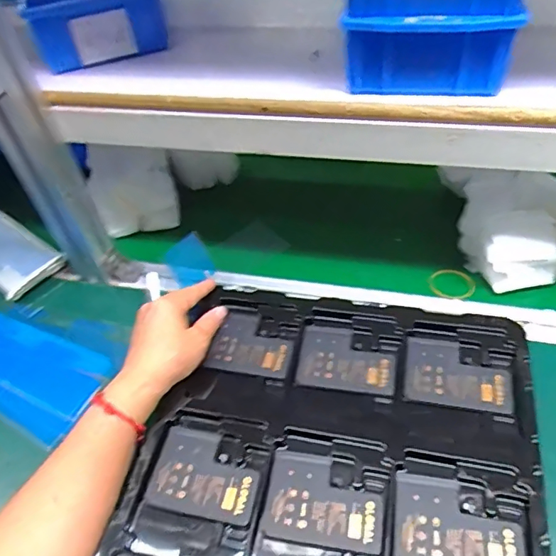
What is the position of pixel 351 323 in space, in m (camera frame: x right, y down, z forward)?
(0.073, 0.046, 0.510)

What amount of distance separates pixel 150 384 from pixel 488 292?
1.218 feet

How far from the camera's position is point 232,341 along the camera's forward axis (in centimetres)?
50.9

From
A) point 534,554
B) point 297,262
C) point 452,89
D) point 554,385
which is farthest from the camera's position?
point 297,262

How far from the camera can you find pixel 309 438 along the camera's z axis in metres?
0.43

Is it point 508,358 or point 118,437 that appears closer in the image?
point 118,437

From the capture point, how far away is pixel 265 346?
1.646 ft

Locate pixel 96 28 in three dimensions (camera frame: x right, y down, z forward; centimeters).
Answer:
(-17.5, -24.2, 48.1)

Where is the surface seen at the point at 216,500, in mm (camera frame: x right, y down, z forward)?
(-49, 178, 410)

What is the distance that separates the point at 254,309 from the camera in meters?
0.54

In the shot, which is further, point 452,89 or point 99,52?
point 99,52

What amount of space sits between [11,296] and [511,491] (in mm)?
557

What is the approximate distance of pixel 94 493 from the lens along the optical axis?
15.58 inches

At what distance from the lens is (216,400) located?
1.584 feet

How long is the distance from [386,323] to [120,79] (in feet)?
1.21

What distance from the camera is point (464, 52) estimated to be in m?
0.38

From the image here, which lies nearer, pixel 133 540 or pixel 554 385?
pixel 133 540

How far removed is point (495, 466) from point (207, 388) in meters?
0.27

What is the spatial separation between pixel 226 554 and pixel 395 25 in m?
0.41

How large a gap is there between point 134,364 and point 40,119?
252 mm

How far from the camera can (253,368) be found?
1.603 feet

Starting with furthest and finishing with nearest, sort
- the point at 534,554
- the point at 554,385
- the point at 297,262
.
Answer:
the point at 297,262 > the point at 554,385 > the point at 534,554

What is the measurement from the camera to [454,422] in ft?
1.43
